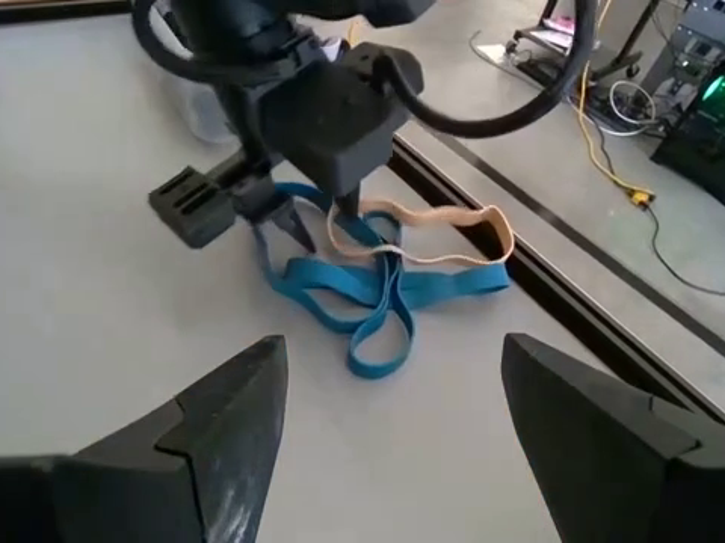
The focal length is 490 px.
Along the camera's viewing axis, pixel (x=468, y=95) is 2.55 metres out.
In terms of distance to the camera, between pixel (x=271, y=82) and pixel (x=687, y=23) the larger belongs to pixel (x=687, y=23).
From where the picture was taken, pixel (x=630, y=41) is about 2.84 metres away.
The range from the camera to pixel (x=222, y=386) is 0.08 metres.
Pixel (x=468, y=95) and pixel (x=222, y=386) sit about 2.70 metres from each other.
